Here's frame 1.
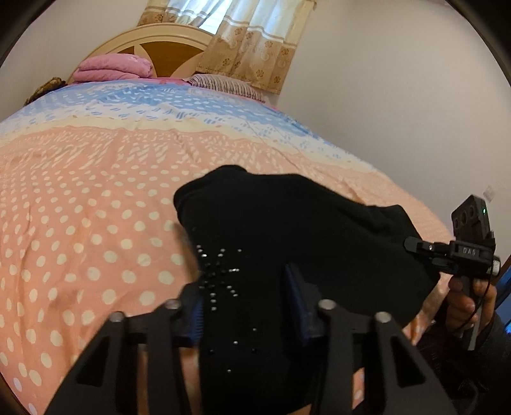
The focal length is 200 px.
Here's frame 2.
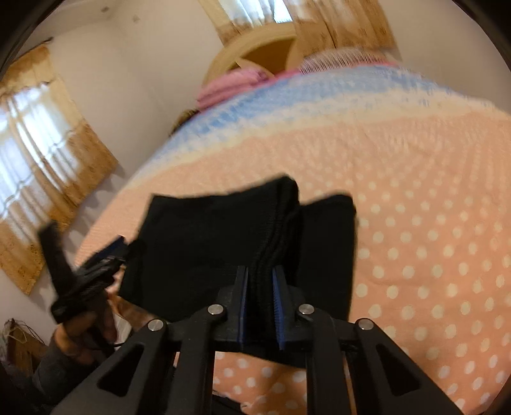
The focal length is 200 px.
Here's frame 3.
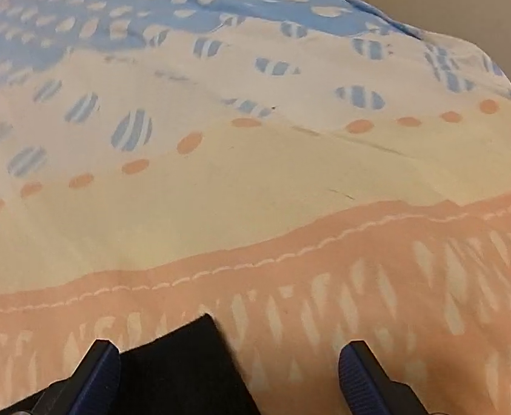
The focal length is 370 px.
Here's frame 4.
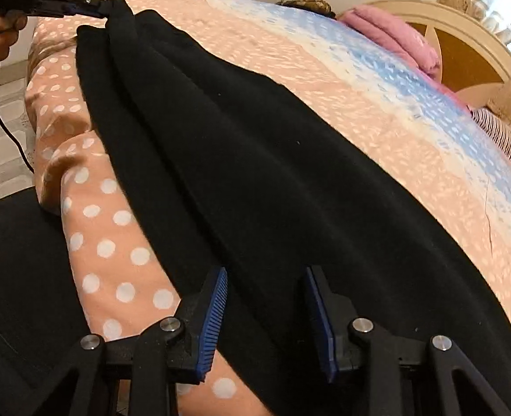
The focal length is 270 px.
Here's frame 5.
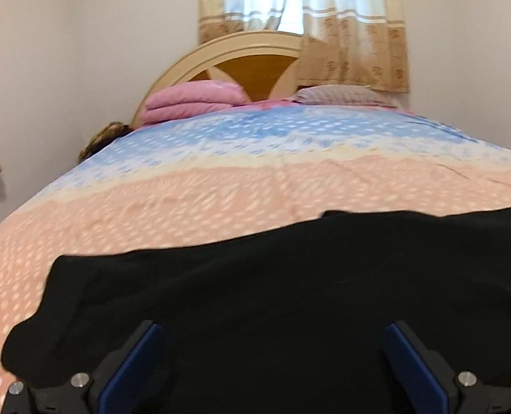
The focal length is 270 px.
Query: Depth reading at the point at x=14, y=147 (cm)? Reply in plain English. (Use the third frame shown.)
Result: 24.3 cm or so.
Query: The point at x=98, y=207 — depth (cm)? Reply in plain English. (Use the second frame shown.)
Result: The camera is 135.3 cm from the point at x=98, y=207.
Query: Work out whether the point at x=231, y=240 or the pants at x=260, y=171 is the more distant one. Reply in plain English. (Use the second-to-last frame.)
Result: I'd go with the pants at x=260, y=171.
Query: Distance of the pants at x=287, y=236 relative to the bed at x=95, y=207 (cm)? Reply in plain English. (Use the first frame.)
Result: They're about 16.7 cm apart.
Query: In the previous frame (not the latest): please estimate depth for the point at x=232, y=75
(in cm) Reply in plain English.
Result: Close to 23.7 cm.
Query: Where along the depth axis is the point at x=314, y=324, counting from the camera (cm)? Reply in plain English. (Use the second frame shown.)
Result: It's about 6.6 cm away.
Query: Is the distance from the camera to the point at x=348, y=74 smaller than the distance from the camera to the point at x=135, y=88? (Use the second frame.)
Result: yep
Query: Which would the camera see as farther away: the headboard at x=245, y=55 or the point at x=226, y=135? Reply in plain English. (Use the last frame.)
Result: That would be the headboard at x=245, y=55.
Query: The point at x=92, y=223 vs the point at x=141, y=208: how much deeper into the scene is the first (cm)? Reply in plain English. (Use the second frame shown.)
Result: The point at x=92, y=223 is 78.9 cm farther back.
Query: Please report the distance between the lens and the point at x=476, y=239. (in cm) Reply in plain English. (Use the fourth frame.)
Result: Approximately 25.2 cm.
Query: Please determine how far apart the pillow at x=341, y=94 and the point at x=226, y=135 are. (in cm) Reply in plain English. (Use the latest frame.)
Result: I'd say 108.3 cm.
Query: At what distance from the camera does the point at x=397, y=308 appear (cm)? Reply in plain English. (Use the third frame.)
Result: 14.5 cm or so.
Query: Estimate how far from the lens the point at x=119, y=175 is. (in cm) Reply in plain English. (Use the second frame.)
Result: Close to 154.8 cm.
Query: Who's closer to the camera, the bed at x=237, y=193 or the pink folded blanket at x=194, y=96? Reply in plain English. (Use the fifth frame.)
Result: The bed is closer.
